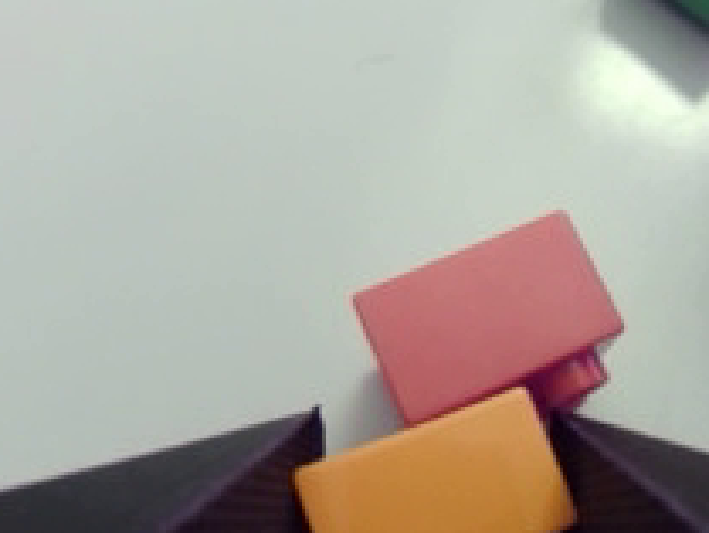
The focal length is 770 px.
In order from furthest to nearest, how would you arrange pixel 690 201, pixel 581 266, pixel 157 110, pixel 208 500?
pixel 157 110, pixel 690 201, pixel 581 266, pixel 208 500

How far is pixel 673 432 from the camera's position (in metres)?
0.118

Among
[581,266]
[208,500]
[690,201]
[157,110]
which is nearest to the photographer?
[208,500]

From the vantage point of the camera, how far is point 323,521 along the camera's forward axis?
92mm

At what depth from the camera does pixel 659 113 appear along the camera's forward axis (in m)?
0.141

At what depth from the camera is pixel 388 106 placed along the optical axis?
0.152 metres

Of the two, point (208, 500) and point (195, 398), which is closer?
point (208, 500)

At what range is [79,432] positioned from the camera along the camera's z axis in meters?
0.137

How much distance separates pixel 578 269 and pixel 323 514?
1.81 inches

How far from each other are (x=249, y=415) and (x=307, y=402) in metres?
0.011

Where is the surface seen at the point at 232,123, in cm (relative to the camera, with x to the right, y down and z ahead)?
(-2.6, -2.9, 15.7)

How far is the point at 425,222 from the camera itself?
0.462ft

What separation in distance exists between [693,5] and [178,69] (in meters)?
0.113

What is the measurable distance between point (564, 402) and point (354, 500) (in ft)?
0.110

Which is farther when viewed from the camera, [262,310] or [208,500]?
[262,310]

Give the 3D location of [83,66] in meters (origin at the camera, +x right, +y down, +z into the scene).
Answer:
(-0.066, -0.047, 0.172)

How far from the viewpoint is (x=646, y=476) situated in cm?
6.5

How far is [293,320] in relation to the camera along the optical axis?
0.138 meters

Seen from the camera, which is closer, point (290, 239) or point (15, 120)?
point (290, 239)

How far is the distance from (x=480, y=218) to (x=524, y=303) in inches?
1.66

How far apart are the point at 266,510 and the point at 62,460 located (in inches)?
2.74

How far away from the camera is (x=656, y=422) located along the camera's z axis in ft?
0.391

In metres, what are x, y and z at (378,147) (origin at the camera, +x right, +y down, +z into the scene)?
(0.005, -0.023, 0.149)
